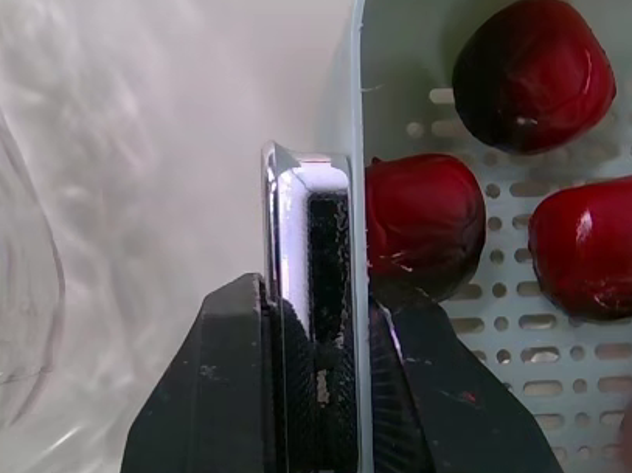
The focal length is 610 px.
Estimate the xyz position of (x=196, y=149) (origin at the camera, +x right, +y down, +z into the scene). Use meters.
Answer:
(-0.029, -0.021, 0.144)

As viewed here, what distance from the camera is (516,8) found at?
0.120 metres

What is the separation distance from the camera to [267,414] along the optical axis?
6.3cm

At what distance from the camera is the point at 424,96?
0.447 ft

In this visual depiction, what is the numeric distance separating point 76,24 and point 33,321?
2.85 inches

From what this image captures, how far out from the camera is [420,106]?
136 mm

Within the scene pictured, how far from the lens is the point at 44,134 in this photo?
0.463 ft

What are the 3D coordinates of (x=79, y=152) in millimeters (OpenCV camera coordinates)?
(-56, -20, 141)

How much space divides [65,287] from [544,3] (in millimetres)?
118

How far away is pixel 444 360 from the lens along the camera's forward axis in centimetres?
7.0

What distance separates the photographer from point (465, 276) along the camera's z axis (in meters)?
0.125

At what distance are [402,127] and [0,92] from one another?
0.096 meters

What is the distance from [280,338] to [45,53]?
0.105 meters

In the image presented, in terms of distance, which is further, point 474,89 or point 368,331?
point 474,89

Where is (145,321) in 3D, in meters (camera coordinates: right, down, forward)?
(-0.040, 0.020, 0.140)

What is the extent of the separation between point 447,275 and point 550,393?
3.9 cm

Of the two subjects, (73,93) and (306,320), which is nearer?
(306,320)

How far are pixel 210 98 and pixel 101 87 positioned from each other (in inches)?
1.03

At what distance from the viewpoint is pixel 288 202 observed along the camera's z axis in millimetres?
80

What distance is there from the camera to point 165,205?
5.62 inches

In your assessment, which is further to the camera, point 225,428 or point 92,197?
point 92,197
